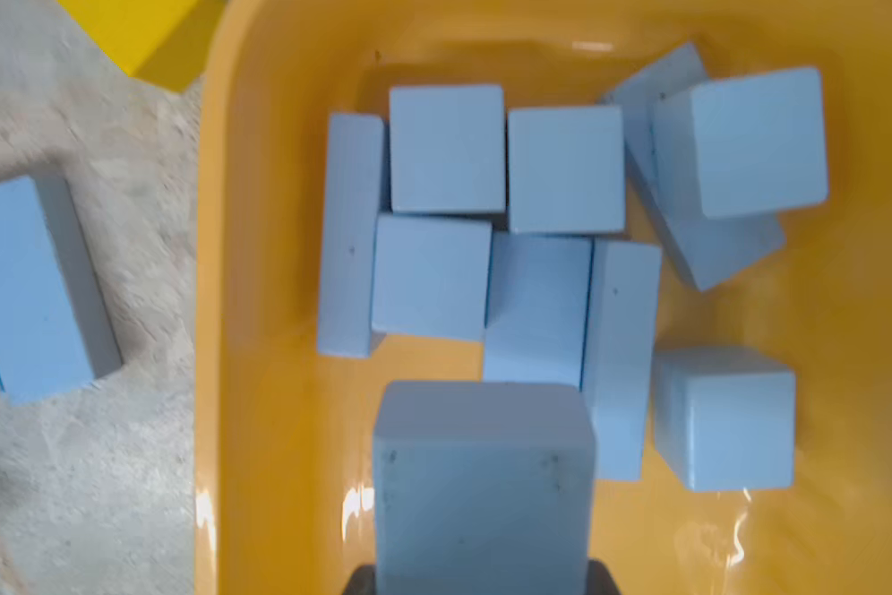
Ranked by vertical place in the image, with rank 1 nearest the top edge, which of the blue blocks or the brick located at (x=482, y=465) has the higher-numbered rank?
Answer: the brick
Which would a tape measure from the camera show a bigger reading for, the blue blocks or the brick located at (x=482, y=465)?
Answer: the blue blocks
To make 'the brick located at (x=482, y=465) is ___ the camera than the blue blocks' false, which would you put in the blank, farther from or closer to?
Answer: farther from
